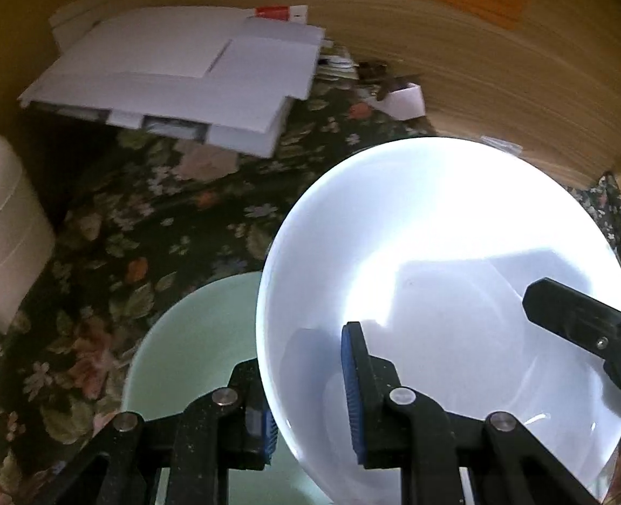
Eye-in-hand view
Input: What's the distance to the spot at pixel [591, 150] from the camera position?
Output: 382 millimetres
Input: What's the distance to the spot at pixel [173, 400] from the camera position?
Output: 117 millimetres
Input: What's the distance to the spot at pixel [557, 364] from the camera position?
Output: 111 millimetres
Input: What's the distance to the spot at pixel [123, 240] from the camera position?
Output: 246 millimetres
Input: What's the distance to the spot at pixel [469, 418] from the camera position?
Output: 69 millimetres
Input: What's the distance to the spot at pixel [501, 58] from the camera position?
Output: 304 millimetres
